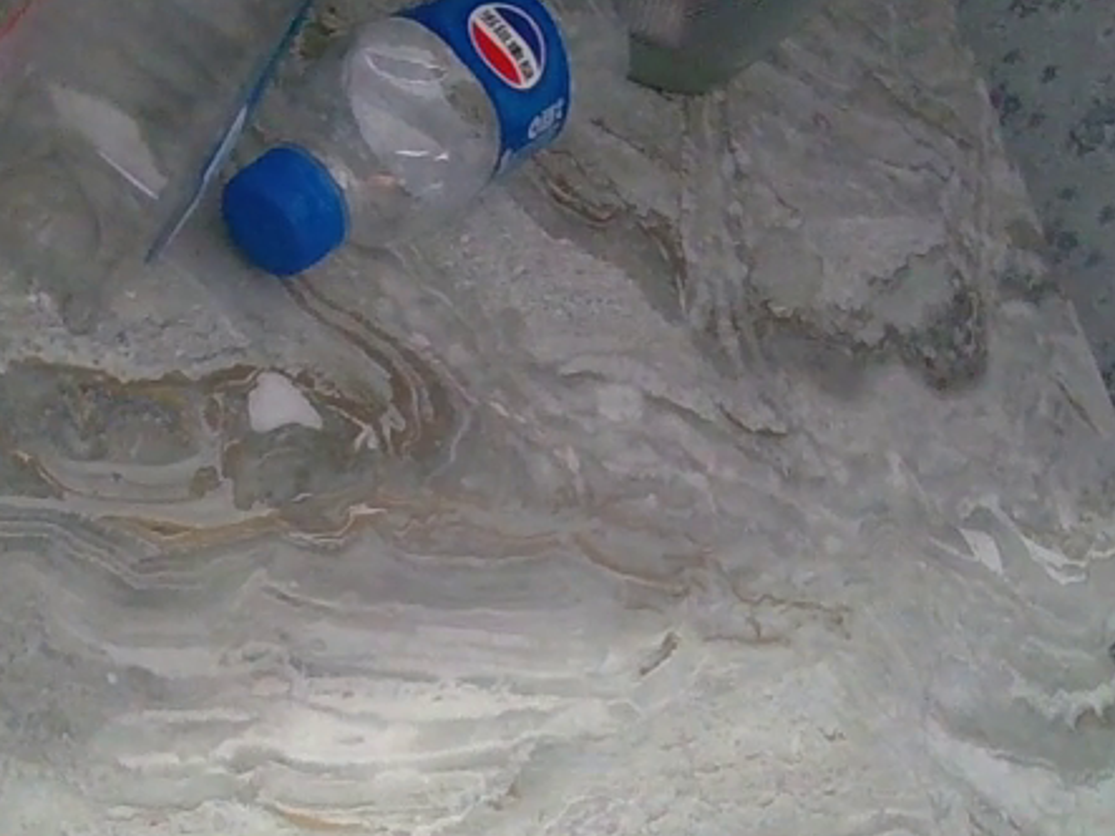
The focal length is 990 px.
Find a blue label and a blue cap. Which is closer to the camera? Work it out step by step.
Blue label: pixel (481, 11), depth ≈ 28.6 cm
Blue cap: pixel (285, 217), depth ≈ 25.8 cm
Compare the depths: 25.8 < 28.6
Closer to the camera: blue cap
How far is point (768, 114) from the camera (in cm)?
48.3
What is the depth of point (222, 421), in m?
0.264
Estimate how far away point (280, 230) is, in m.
0.260
